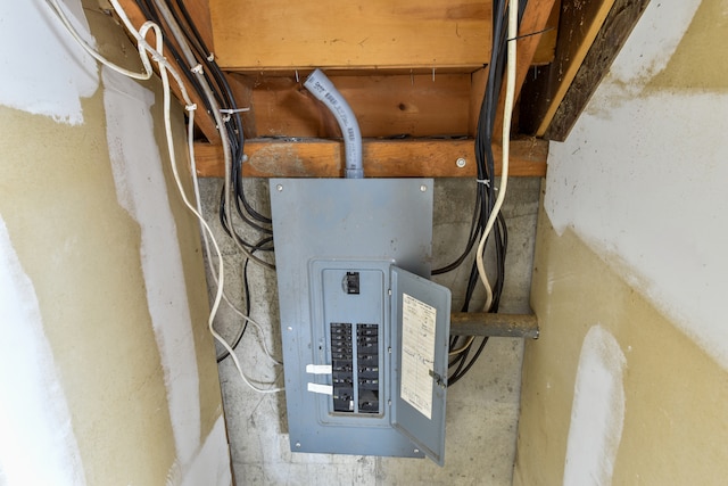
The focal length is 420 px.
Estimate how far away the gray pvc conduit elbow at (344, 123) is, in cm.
102.5
